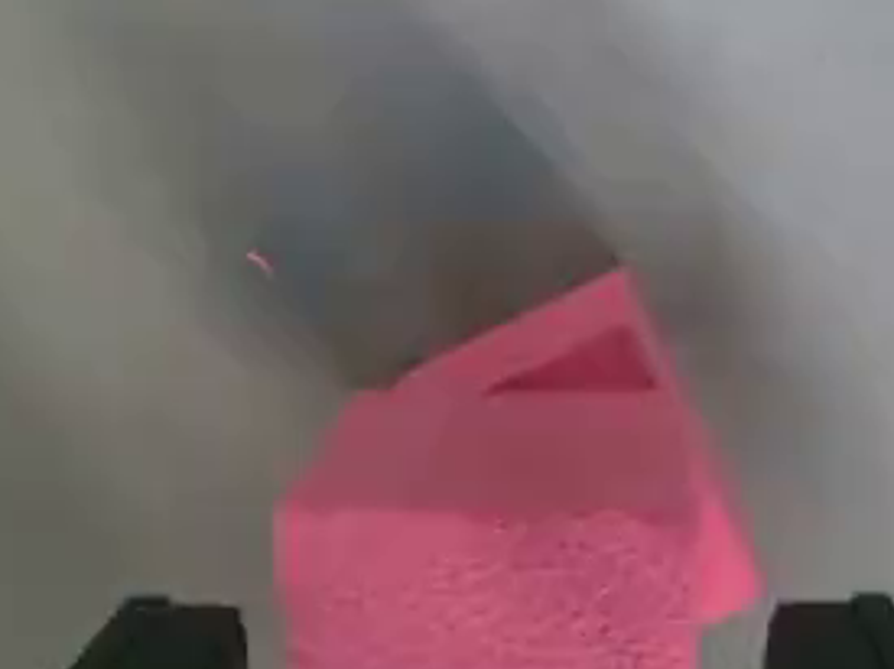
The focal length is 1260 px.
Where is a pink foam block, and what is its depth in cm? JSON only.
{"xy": [489, 560], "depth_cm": 17.7}
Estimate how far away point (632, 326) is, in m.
0.269
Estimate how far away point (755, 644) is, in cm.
30.8
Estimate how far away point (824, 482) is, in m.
0.301
